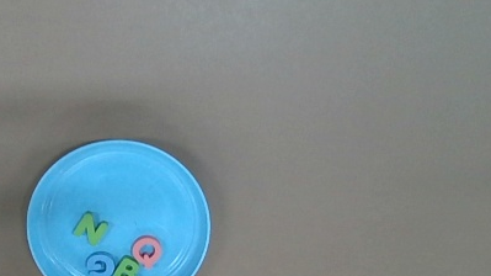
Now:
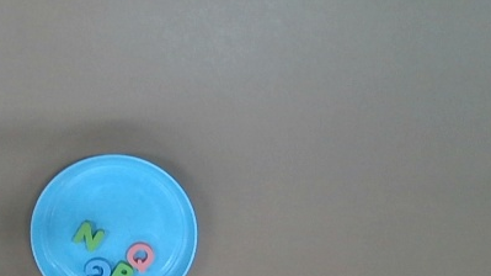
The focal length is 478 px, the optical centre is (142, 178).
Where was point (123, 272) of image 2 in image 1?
[128, 268]
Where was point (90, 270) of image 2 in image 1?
[92, 265]
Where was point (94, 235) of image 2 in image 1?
[96, 228]
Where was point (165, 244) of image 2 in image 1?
[174, 238]
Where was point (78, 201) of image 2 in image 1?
[79, 190]
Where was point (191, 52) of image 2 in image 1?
[207, 25]
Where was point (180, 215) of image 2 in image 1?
[191, 207]
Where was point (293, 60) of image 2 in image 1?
[322, 37]
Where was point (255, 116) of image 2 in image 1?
[277, 99]
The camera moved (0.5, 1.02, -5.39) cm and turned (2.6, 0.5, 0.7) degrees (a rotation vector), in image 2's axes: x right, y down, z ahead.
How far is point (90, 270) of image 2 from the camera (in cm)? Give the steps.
Same point in image 1: (92, 265)
Lens distortion: small
With the camera's turn undone = (92, 265) rotated by (-2.6, -0.5, -0.7) degrees = (88, 288)
Shift in y = 288 − 270 = 18 px
Pixels from centre = 288 − 178 = 110 px
Depth = (focal length × move down − pixels from centre × move ahead) ÷ shift = (478 × 1.02 − 110 × (-5.39)) ÷ 18 = (487.56 − (-592.9)) ÷ 18 = 1080.46 ÷ 18 = 60.0 cm
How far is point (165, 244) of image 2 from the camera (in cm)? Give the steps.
Same point in image 1: (174, 238)
Lens distortion: small
With the camera's turn undone = (174, 238) rotated by (-2.6, -0.5, -0.7) degrees = (171, 260)
Shift in y = 260 − 244 = 16 px
Pixels from centre = 260 − 178 = 82 px
Depth = (focal length × move down − pixels from centre × move ahead) ÷ shift = (478 × 1.02 − 82 × (-5.39)) ÷ 16 = (487.56 − (-441.98)) ÷ 16 = 929.54 ÷ 16 = 58.1 cm
